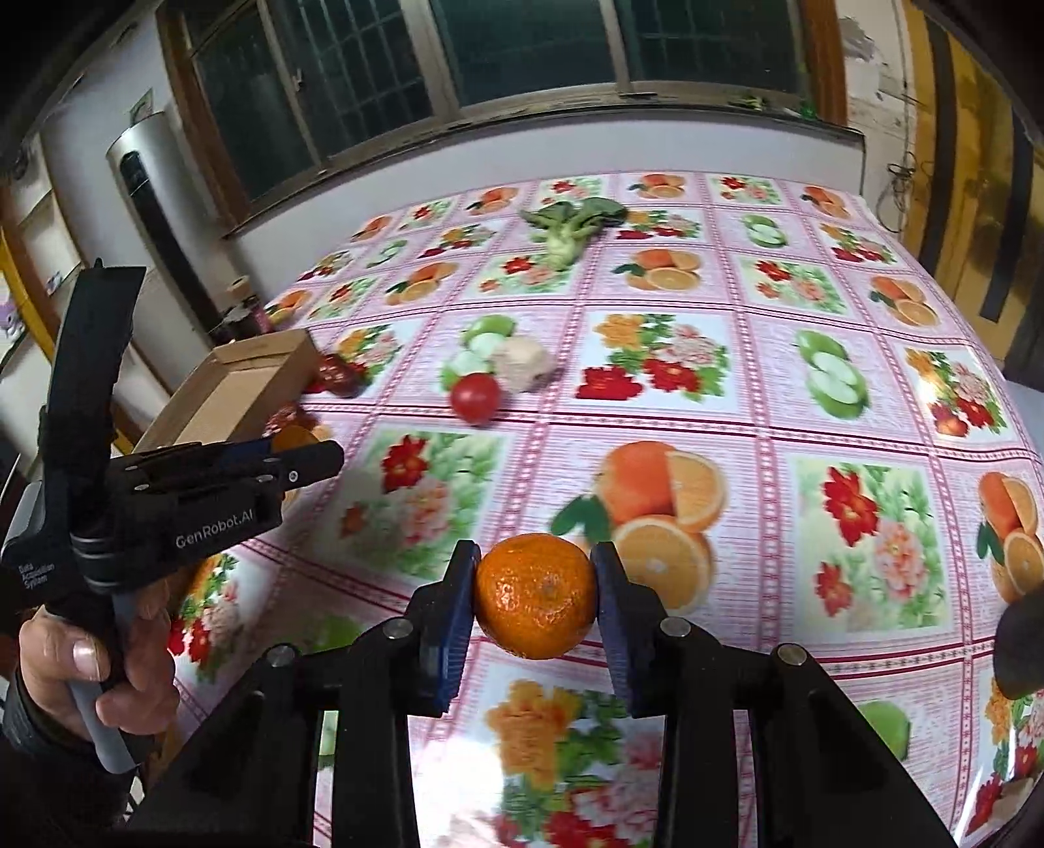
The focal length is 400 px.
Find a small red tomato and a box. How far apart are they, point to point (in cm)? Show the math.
Small red tomato: at (476, 393), depth ≈ 22.1 cm
Box: at (226, 402), depth ≈ 33.8 cm
Gap in the image plane ≈ 29.8 cm
Depth gap = 33.8 - 22.1 = 11.7 cm
Straight-line distance = √(gap in the image plane² + depth gap²) = √(29.8² + 11.7²) = 32.0 cm
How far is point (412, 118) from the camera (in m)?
1.131
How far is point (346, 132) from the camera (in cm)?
118.6
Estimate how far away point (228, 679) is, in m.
0.151
